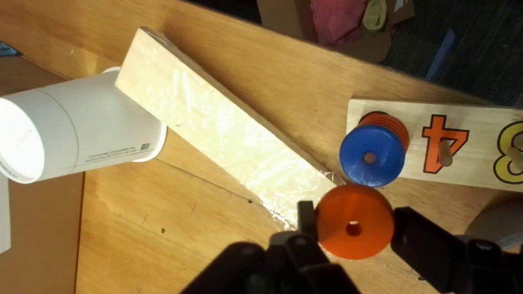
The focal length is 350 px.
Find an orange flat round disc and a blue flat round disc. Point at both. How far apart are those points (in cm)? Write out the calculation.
Orange flat round disc: at (356, 209), depth ≈ 15.4 cm
Blue flat round disc: at (372, 141), depth ≈ 20.1 cm
Offset across the image ≈ 3.9 cm
Depth offset = 20.1 - 15.4 = 4.7 cm
Distance = sqrt(offset across the image^2 + depth offset^2) = sqrt(3.9^2 + 4.7^2) = 6.1 cm
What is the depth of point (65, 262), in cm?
41.3
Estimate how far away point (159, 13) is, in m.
0.29
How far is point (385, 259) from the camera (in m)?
0.29
